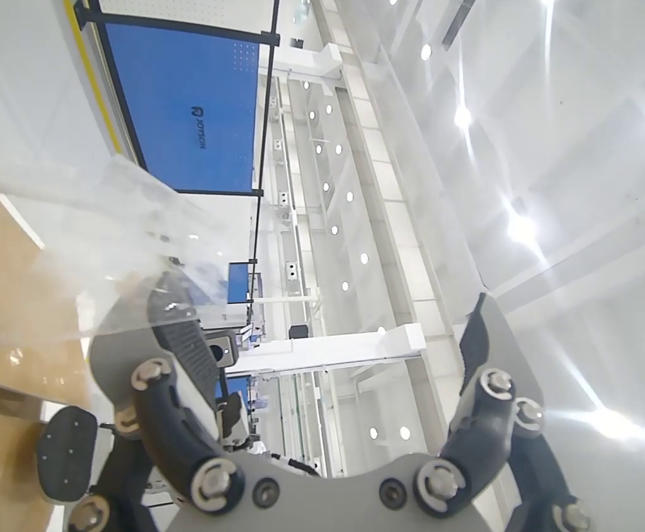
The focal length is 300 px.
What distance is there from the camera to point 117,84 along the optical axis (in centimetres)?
204.5

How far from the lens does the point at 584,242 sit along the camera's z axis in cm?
305.6

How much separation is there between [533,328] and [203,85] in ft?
13.820

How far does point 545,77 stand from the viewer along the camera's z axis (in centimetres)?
334.4

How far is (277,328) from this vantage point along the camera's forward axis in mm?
6094

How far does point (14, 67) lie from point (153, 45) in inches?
35.72

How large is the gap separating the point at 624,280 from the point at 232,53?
3.920 metres

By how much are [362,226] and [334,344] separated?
7.781ft

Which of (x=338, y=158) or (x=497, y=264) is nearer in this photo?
(x=497, y=264)

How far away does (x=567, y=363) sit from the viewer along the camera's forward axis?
10.389 feet

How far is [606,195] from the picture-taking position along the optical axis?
2891mm

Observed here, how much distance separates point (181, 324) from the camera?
0.101 m

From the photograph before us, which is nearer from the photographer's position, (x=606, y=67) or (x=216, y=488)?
(x=216, y=488)

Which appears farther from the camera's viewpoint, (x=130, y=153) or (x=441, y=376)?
(x=441, y=376)

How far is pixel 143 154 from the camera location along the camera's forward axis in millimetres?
2523

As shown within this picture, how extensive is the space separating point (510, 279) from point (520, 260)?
28.0 cm

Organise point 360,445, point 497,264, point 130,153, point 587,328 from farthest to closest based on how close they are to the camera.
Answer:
1. point 360,445
2. point 497,264
3. point 587,328
4. point 130,153

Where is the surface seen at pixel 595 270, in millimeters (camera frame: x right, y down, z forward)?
(2860, 41, 2979)

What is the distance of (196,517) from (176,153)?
9.722 feet

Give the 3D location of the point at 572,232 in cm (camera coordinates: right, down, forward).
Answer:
(275.7, -37.3, 318.7)

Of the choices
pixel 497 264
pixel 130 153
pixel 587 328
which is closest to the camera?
pixel 130 153

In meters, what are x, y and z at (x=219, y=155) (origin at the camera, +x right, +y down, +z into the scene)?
(-0.891, -0.955, 2.652)

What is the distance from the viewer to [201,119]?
2.364m
